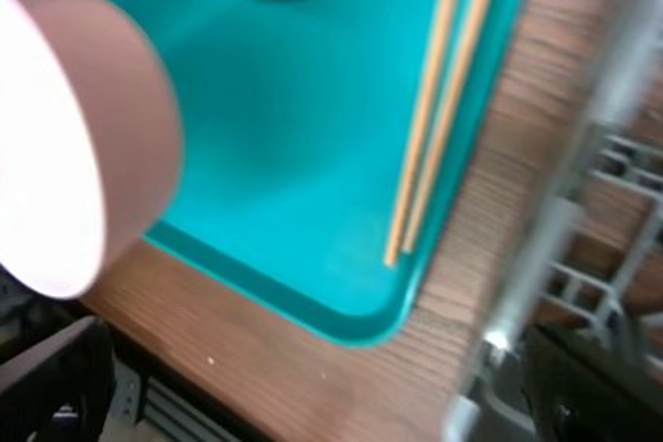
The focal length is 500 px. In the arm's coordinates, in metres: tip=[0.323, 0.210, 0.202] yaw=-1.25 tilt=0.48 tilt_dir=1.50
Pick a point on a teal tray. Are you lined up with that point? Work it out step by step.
Teal tray: at (293, 66)
Where the gripper would land: (484, 142)
Gap right in the picture ≈ -0.120 m
Gap up in the picture ≈ 0.039 m
Picture right, in the arm's axes = (cos(yaw), sin(yaw)) = (cos(-1.25), sin(-1.25)) = (0.315, -0.949)
Picture up, in the arm's axes = (-sin(yaw), cos(yaw)) = (0.949, 0.315)
Move = gap right × picture right + gap up × picture up = -0.120 × (0.315, -0.949) + 0.039 × (0.949, 0.315) = (-0.001, 0.126) m
Target = tip + move = (0.323, 0.210) + (-0.001, 0.126) = (0.322, 0.336) m
Length of the move = √((-0.001)² + 0.126²) = 0.126 m
Lined up (within 0.02 m)? 0.126 ≥ 0.02, so no
